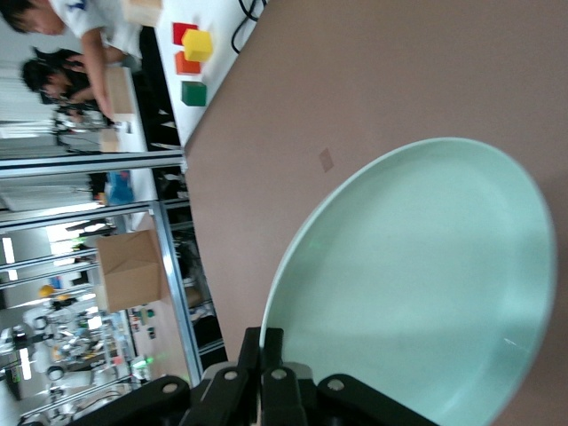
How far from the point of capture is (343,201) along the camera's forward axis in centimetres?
14.8

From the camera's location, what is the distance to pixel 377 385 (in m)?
0.182

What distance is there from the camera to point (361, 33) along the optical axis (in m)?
0.390

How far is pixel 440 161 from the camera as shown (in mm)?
159

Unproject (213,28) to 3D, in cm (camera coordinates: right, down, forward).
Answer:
(-15.0, -38.6, 70.0)

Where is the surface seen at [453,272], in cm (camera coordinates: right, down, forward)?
(8.9, 2.9, 18.2)

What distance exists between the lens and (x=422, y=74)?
0.338m

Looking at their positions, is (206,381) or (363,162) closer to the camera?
(206,381)

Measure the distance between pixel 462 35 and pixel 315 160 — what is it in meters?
0.245

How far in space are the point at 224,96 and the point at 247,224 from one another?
0.272 metres

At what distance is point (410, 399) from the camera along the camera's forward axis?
191 mm

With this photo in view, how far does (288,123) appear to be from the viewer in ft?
1.771

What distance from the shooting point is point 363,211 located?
155 mm

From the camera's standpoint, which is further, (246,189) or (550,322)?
(246,189)

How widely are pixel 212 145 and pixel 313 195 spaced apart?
0.387m

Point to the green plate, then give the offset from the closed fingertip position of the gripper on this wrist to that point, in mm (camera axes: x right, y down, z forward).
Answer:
(416, 284), offset (77, -27, 12)

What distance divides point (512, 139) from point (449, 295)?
17.5cm
